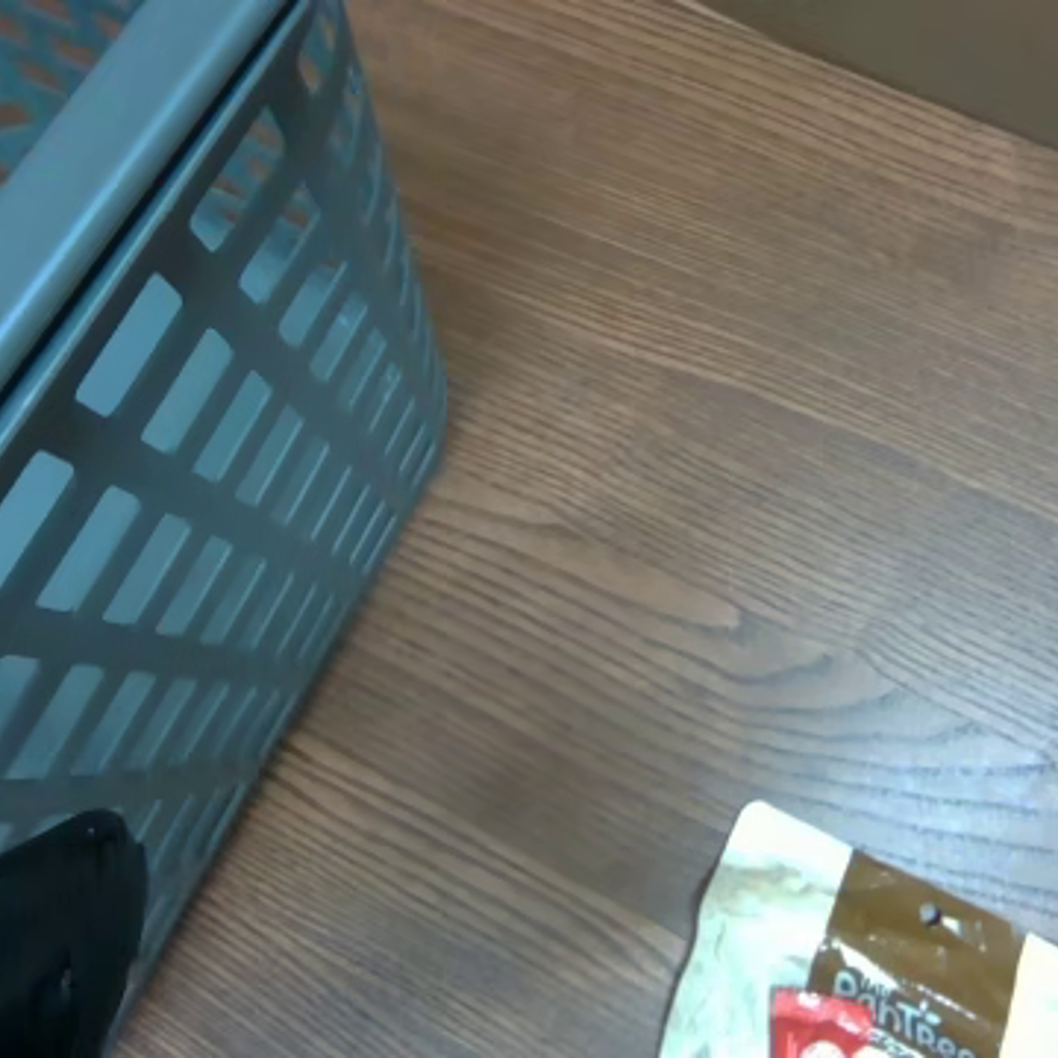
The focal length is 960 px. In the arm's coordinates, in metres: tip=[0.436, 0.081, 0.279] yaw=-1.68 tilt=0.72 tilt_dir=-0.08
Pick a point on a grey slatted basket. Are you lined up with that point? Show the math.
Grey slatted basket: pixel (57, 545)
Where the gripper would land if lowered vertically: (651, 813)
Error right in the picture ≈ -0.108 m
Error up in the picture ≈ 0.051 m
Picture right, in the arm's axes = (cos(yaw), sin(yaw)) = (cos(-1.68), sin(-1.68)) = (-0.109, -0.994)
Picture up, in the arm's axes = (-sin(yaw), cos(yaw)) = (0.994, -0.109)
Move = error right × picture right + error up × picture up = -0.108 × (-0.109, -0.994) + 0.051 × (0.994, -0.109) = (0.062, 0.102) m
New position = tip + move = (0.436, 0.081) + (0.062, 0.102) = (0.498, 0.183) m
Distance to move = √(0.062² + 0.102²) = 0.119 m
Lined up (within 0.02 m)? 0.119 ≥ 0.02, so no
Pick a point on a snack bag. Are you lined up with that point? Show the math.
Snack bag: pixel (847, 965)
Where the gripper would land if lowered vertically: (651, 813)
Error right in the picture ≈ 0.071 m
Error up in the picture ≈ -0.052 m
Picture right, in the arm's axes = (cos(yaw), sin(yaw)) = (cos(-1.68), sin(-1.68)) = (-0.109, -0.994)
Picture up, in the arm's axes = (-sin(yaw), cos(yaw)) = (0.994, -0.109)
Move = error right × picture right + error up × picture up = 0.071 × (-0.109, -0.994) + (-0.052) × (0.994, -0.109) = (-0.059, -0.065) m
New position = tip + move = (0.436, 0.081) + (-0.059, -0.065) = (0.377, 0.016) m
Distance to move = √((-0.059)² + (-0.065)²) = 0.088 m
Lined up (within 0.02 m)? 0.088 ≥ 0.02, so no
